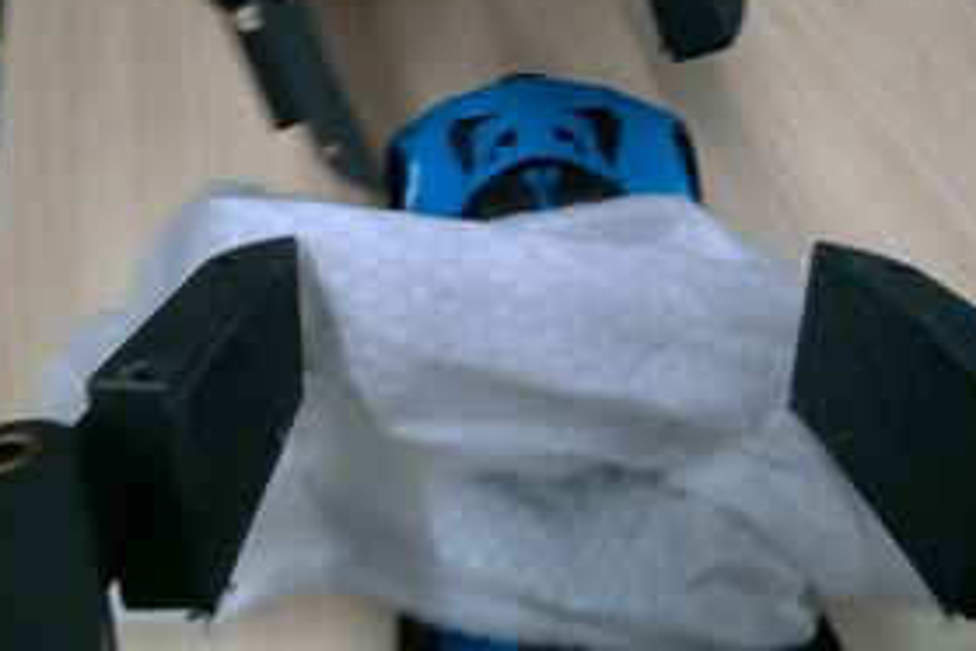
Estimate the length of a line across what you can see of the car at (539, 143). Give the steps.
True size ~ 6.4 cm
Edges: (390, 156), (687, 131)
Size in pixels = sqrt((687 - 390)**2 + (156 - 131)**2) = 298 px
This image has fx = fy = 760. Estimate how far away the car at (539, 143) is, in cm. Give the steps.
Depth = focal length * true size / size in pixels = 760 * 6.4 / 298 = 16.3 cm
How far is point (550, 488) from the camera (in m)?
0.110
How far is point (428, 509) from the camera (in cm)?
10.6
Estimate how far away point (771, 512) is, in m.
0.104
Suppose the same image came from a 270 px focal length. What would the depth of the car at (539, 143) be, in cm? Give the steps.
Depth = focal length * true size / size in pixels = 270 * 6.4 / 298 = 5.8 cm
